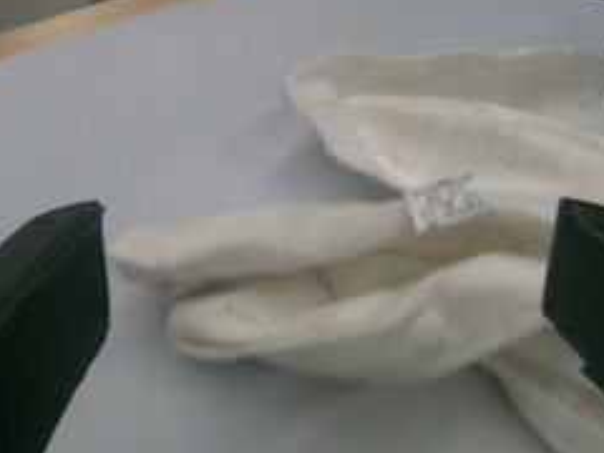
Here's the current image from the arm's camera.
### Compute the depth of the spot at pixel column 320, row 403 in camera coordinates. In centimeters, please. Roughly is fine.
About 18 cm from the camera.

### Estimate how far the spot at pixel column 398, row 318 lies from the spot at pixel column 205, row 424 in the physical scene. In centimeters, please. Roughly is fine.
Best guess: 8 cm.

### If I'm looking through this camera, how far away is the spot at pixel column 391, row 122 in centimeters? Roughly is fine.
Estimated at 25 cm.

